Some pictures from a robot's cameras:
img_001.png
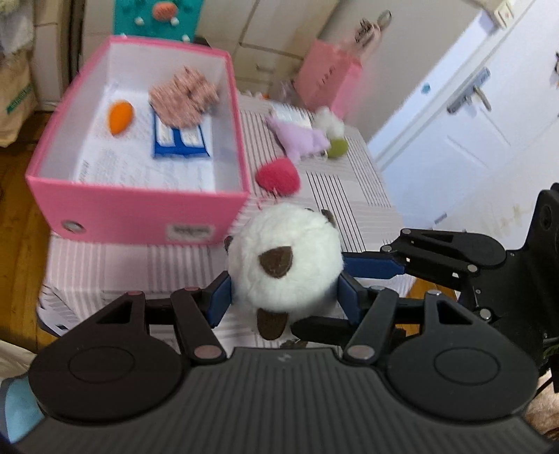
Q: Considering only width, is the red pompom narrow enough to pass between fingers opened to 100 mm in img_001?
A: yes
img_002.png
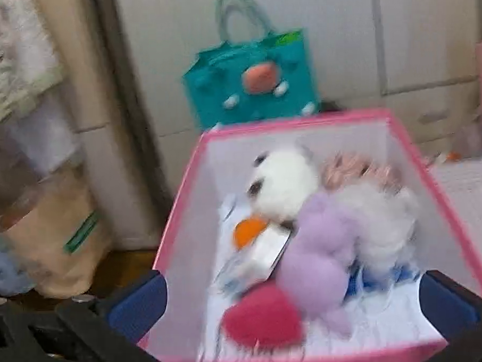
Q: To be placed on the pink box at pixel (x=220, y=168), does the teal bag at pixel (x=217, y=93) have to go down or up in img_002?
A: down
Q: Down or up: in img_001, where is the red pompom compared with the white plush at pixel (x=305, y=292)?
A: up
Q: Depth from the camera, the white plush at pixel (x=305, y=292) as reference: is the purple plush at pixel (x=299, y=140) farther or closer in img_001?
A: farther
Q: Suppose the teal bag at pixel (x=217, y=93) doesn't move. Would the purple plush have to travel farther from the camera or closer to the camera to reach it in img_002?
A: farther
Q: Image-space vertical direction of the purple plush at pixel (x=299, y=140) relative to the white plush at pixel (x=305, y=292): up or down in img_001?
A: up
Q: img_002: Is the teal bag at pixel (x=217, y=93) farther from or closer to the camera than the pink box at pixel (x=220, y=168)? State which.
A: farther
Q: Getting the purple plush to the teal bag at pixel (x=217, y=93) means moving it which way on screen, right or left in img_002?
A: left
